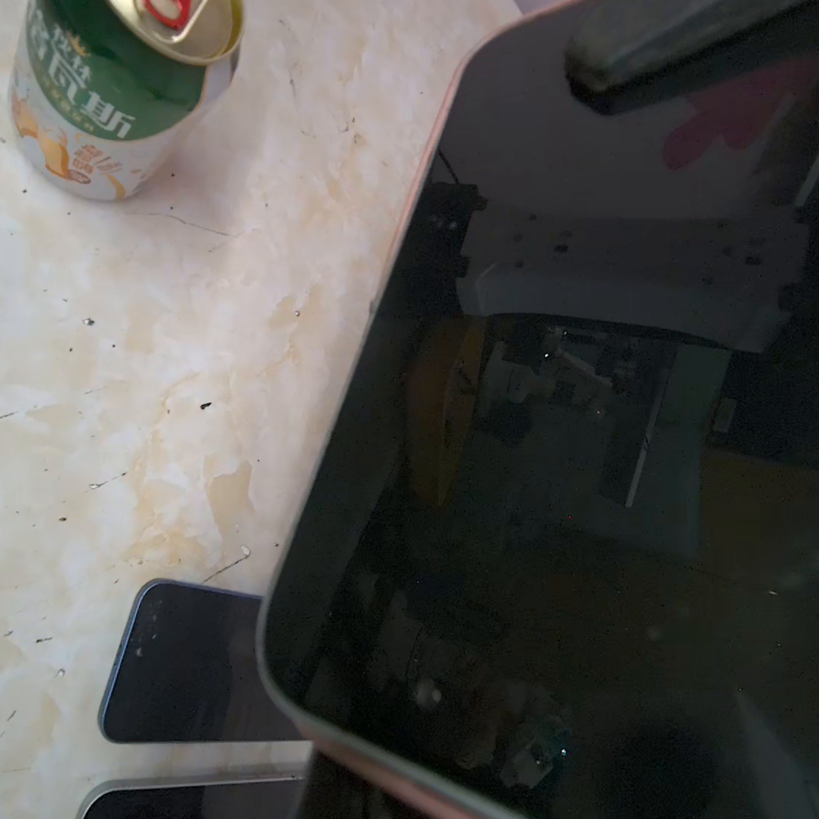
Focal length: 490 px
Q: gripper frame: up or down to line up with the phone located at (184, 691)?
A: down
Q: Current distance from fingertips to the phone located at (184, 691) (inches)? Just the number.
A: 8.2
